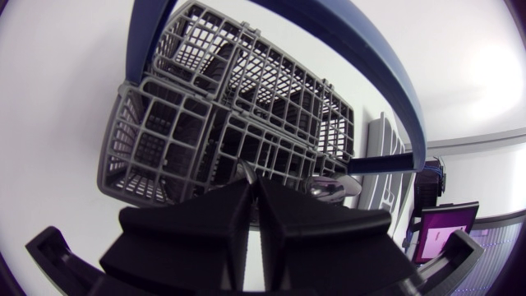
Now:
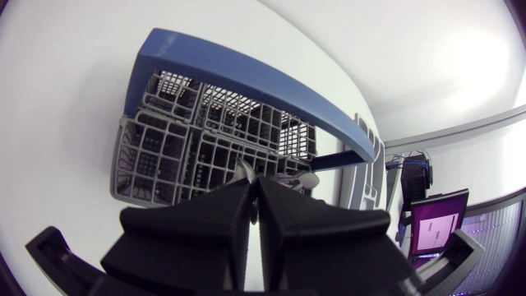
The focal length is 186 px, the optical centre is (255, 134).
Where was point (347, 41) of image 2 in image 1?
hidden
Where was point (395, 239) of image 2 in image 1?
[402, 245]
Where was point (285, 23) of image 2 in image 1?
hidden
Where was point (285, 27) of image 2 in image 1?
hidden
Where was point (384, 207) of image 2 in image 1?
[396, 212]
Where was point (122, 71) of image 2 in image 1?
hidden
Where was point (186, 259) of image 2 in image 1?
on the gripper
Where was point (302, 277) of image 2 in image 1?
on the gripper
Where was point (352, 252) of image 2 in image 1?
on the gripper
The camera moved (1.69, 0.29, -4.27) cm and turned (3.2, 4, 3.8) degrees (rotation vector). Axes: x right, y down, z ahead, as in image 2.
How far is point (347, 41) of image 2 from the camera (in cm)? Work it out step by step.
Same point in image 1: hidden, so can't triangulate
Depth ~ 53.7 cm
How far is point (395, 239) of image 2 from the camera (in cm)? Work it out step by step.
Same point in image 1: (402, 245)
Lens distortion: too large to triangulate
Depth ~ 85.0 cm
